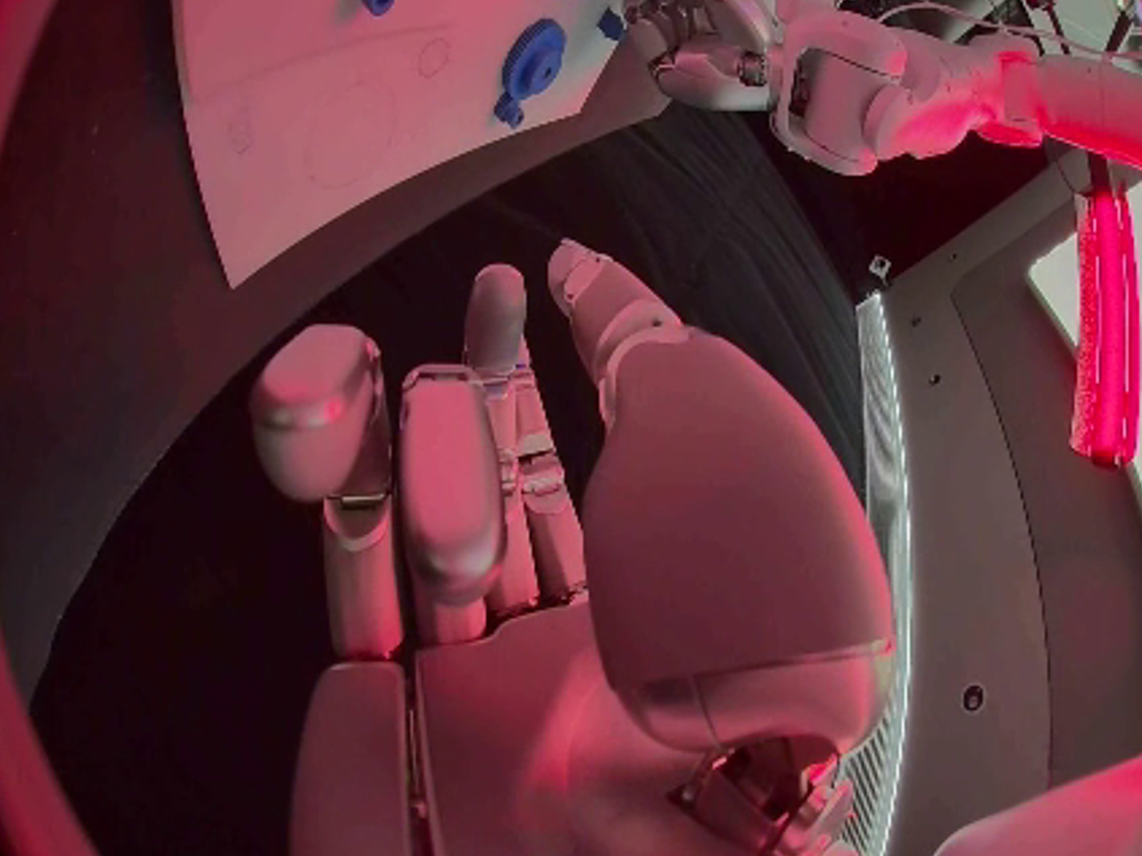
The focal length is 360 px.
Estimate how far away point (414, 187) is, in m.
0.27
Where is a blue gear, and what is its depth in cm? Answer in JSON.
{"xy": [535, 60], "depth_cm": 23.3}
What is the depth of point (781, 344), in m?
1.39
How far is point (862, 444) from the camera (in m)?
1.60
